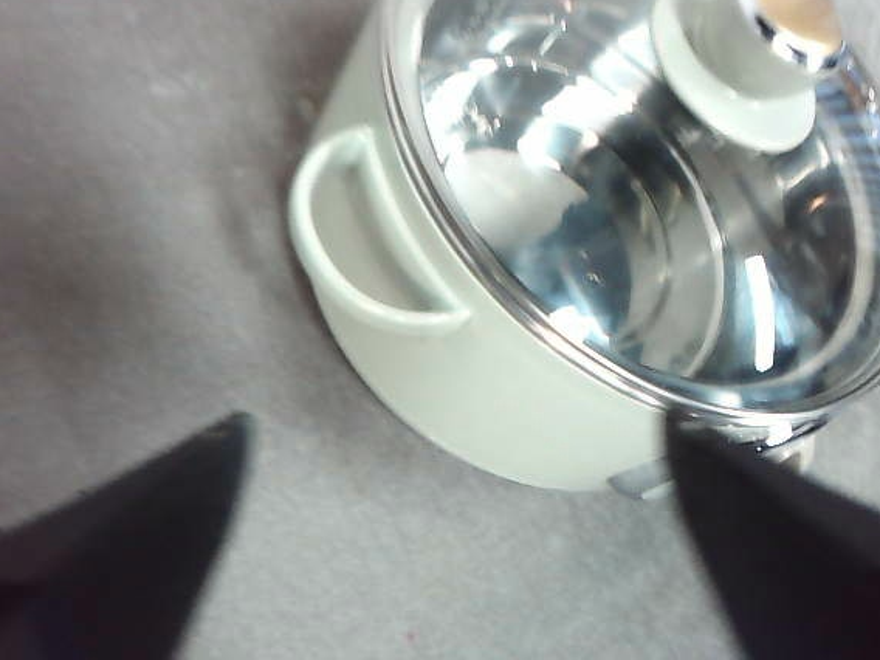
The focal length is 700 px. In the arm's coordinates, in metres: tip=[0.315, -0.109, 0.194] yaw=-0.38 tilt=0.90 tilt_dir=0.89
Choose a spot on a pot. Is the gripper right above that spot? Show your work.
Pot: at (460, 383)
Spot straight below the gripper: (295, 554)
Offset right in the image ~ 0.037 m
Offset up in the image ~ 0.047 m
Image right, in the arm's axes = (cos(yaw), sin(yaw)) = (cos(-0.38), sin(-0.38)) = (0.929, -0.371)
Image up, in the arm's axes = (-sin(yaw), cos(yaw)) = (0.371, 0.929)
Move = offset right * image right + offset up * image up = 0.037 * (0.929, -0.371) + 0.047 * (0.371, 0.929) = (0.052, 0.030) m
Target = tip + move = (0.315, -0.109) + (0.052, 0.030) = (0.367, -0.079) m
Distance to move = sqrt(0.052**2 + 0.030**2) = 0.060 m
Lined up (within 0.02 m)? 0.060 >= 0.02, so no
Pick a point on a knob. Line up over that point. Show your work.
Knob: at (747, 42)
Spot straight below the gripper: (295, 554)
Offset right in the image ~ 0.090 m
Offset up in the image ~ 0.126 m
Image right, in the arm's axes = (cos(yaw), sin(yaw)) = (cos(-0.38), sin(-0.38)) = (0.929, -0.371)
Image up, in the arm's axes = (-sin(yaw), cos(yaw)) = (0.371, 0.929)
Move = offset right * image right + offset up * image up = 0.090 * (0.929, -0.371) + 0.126 * (0.371, 0.929) = (0.130, 0.084) m
Target = tip + move = (0.315, -0.109) + (0.130, 0.084) = (0.445, -0.025) m
Distance to move = sqrt(0.130**2 + 0.084**2) = 0.155 m
Lined up to begin with (within 0.02 m)? 0.155 >= 0.02, so no
